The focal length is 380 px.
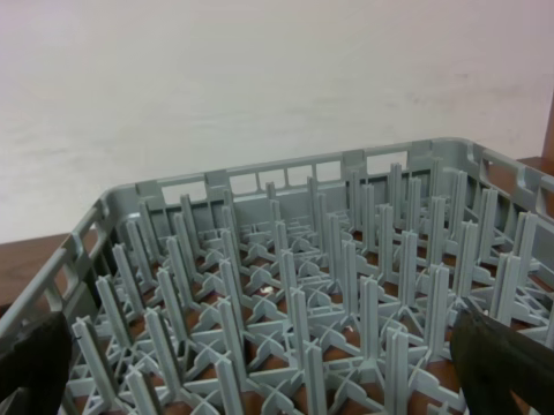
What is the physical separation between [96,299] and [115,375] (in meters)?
0.112

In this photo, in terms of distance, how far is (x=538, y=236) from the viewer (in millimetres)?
379

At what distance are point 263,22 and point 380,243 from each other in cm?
35.3

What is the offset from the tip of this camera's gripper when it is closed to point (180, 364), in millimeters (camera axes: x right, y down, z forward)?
(-79, 101, 223)

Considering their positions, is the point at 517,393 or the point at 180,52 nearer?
the point at 517,393

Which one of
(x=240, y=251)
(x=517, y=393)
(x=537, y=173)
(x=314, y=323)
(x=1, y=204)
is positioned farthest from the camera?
(x=1, y=204)

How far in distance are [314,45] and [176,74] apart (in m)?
0.208

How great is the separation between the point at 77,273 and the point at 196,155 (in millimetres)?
280

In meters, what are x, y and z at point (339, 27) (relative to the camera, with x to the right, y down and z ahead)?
(0.091, -0.264, 0.548)

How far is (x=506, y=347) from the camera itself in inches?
2.86

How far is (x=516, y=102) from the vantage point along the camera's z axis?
632mm

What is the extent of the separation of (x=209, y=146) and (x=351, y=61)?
9.98 inches

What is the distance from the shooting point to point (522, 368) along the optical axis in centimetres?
6.8

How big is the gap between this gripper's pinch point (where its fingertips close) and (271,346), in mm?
244

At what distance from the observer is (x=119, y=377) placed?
31.1cm

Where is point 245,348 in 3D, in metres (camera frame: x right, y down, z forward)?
(-0.029, 0.127, 0.337)

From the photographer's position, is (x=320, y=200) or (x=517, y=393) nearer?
(x=517, y=393)

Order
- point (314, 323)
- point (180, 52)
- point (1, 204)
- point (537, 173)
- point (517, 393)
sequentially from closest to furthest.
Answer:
point (517, 393)
point (314, 323)
point (537, 173)
point (180, 52)
point (1, 204)

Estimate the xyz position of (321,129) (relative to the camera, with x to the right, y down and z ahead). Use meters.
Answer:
(0.070, -0.125, 0.605)

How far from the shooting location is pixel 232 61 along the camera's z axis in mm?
545

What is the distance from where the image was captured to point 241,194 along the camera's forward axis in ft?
1.715

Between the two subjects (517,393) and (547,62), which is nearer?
(517,393)

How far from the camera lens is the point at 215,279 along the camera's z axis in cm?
41.5

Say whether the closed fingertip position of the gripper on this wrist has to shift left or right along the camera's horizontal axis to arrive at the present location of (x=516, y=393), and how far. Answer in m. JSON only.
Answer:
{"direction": "right", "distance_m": 0.047}

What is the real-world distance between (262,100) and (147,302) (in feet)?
1.114

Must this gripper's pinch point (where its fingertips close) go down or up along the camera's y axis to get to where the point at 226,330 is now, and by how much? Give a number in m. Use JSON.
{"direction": "down", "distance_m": 0.064}

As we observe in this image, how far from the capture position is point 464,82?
60.8cm
